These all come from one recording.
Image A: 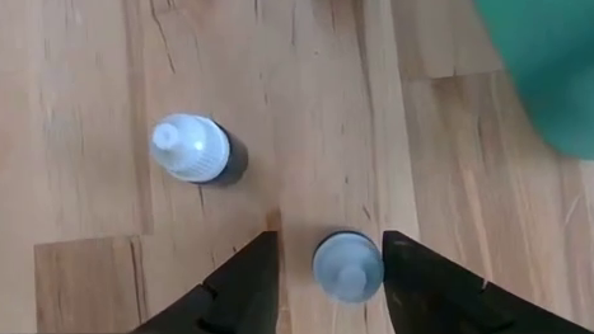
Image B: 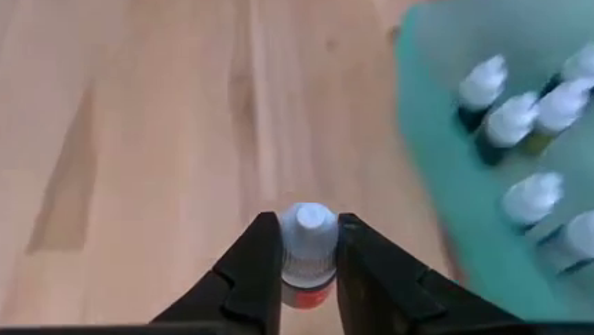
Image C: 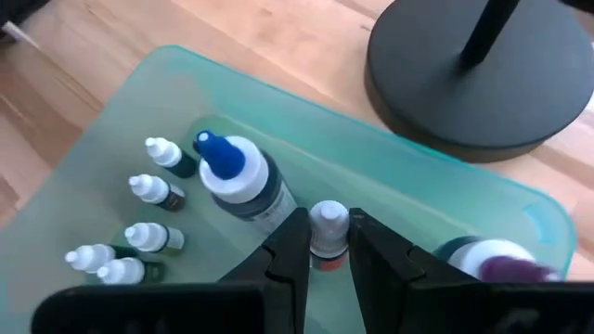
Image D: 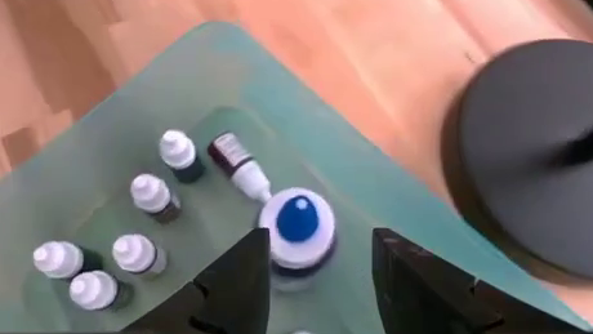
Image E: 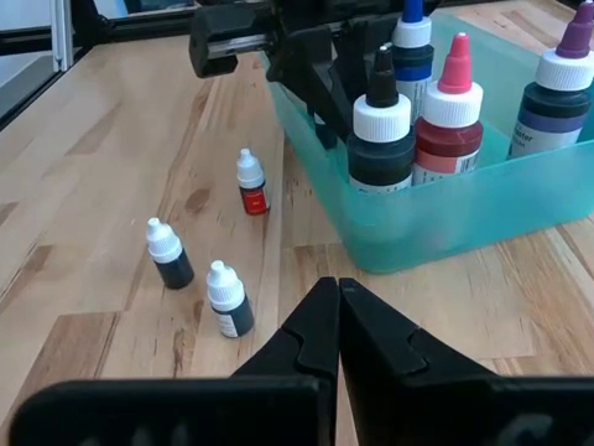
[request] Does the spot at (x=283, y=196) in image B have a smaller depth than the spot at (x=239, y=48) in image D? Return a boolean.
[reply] True
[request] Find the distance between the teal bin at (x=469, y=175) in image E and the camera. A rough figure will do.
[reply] Around 192 mm
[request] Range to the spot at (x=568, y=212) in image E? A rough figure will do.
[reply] Around 245 mm
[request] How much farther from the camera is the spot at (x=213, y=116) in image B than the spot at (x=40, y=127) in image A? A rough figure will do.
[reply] 116 mm
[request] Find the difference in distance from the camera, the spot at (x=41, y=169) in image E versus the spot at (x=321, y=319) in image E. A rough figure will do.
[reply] Around 298 mm
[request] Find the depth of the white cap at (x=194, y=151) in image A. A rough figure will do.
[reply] Around 101 mm
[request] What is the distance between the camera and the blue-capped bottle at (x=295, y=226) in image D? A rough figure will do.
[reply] Around 145 mm
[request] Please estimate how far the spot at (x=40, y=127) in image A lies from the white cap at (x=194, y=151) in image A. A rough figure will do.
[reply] Around 83 mm
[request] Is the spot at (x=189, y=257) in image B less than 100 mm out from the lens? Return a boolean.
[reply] False
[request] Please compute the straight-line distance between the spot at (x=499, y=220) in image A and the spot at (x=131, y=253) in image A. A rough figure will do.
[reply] Around 122 mm
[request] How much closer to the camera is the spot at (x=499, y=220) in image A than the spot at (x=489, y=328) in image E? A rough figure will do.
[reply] 72 mm
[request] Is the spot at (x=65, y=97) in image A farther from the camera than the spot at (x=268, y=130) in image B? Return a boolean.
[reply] False
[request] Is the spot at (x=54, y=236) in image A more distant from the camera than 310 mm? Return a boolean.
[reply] False
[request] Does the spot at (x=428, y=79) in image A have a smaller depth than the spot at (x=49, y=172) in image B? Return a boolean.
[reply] True
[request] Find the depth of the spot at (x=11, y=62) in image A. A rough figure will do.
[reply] Around 153 mm
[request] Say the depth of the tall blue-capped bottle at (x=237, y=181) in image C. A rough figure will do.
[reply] Around 123 mm
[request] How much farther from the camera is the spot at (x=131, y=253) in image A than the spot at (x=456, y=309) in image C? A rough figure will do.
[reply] 98 mm
